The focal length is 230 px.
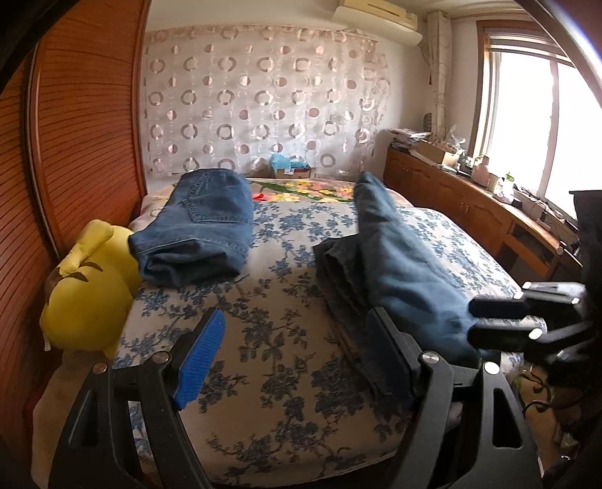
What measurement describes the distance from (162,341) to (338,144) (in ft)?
6.93

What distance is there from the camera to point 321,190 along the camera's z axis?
1.31m

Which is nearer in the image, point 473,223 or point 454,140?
point 473,223

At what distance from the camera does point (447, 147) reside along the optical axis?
4.945 feet

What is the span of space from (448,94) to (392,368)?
2448mm

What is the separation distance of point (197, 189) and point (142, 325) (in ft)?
0.86

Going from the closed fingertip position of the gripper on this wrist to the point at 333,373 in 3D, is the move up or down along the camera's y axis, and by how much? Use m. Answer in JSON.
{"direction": "down", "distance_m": 0.074}

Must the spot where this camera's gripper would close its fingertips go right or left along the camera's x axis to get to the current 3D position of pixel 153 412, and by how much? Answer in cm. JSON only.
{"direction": "left", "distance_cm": 3.9}

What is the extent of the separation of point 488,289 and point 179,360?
44.8 centimetres

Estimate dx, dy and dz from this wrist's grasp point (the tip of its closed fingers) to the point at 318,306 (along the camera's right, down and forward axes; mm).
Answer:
(27, 24, 126)

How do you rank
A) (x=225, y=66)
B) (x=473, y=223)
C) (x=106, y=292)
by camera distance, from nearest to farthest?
(x=106, y=292)
(x=473, y=223)
(x=225, y=66)

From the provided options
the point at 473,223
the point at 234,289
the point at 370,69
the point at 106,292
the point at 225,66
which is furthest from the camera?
the point at 370,69

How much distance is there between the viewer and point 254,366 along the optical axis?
191 millimetres

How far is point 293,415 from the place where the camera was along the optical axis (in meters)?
0.15

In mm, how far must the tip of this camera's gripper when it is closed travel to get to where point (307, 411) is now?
98

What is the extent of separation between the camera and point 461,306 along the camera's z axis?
15.6cm

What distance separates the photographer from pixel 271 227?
39.4 cm

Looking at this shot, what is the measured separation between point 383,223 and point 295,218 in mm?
225

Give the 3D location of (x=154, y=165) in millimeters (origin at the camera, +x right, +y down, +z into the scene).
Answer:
(-1260, -787, 1699)

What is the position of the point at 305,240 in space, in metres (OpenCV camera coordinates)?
(0.017, -0.020, 0.368)

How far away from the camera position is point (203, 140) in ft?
5.55

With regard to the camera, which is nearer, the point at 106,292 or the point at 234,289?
the point at 234,289

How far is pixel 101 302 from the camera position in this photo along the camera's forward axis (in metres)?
0.32

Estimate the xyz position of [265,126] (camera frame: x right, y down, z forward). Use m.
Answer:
(-0.251, -1.077, 1.748)

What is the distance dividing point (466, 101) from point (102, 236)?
8.158 feet

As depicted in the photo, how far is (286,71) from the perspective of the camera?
148.5cm

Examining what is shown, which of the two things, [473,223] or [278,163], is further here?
[278,163]
